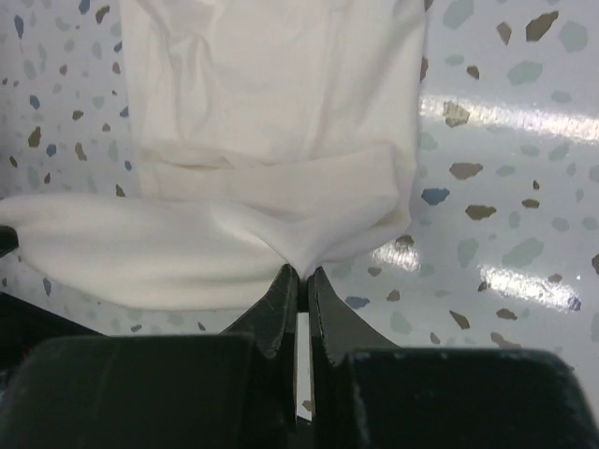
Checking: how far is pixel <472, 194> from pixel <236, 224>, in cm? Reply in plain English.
A straight line from pixel <472, 194> to pixel <236, 224> would be 16.6cm long.
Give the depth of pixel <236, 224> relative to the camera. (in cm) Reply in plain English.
In this image, the depth of pixel <236, 224> is roughly 18.7cm.
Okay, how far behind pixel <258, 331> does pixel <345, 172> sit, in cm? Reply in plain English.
The additional distance from the camera to pixel <345, 172>, beyond pixel <258, 331>, is 18.7cm.
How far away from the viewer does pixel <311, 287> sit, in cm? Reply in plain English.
Relative to the camera, pixel <311, 287> sits at a depth of 11.6cm.
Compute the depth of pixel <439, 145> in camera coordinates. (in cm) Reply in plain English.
The depth at pixel <439, 145> is 25.6cm.
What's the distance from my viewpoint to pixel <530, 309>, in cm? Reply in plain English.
The distance between the lens and pixel <530, 309> is 25.4cm.
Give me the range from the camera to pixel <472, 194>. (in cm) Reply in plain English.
The distance from the camera to pixel <472, 194> is 25.4cm.
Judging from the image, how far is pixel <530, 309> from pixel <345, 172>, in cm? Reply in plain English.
The distance separating pixel <530, 309> and pixel <345, 172> is roughly 16.1cm.
